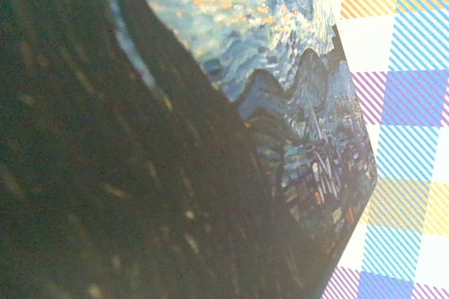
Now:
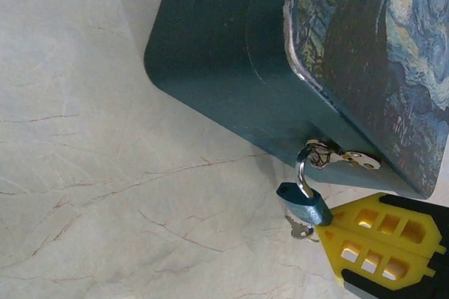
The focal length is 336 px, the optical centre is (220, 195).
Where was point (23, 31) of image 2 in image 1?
out of view
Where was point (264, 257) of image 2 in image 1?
out of view
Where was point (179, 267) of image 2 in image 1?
out of view
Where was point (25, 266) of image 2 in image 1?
out of view
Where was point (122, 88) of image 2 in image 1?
out of view
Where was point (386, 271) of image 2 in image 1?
out of view
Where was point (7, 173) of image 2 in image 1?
out of view
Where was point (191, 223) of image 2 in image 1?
out of view
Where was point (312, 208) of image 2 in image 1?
moved
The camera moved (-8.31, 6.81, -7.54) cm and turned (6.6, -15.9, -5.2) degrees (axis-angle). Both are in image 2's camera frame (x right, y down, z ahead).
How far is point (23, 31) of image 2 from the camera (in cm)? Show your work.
Match in image 1: out of view, so can't triangulate
Depth ~ 10.9 cm
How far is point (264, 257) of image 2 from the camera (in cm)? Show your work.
Match in image 1: out of view, so can't triangulate
Depth ~ 21.8 cm
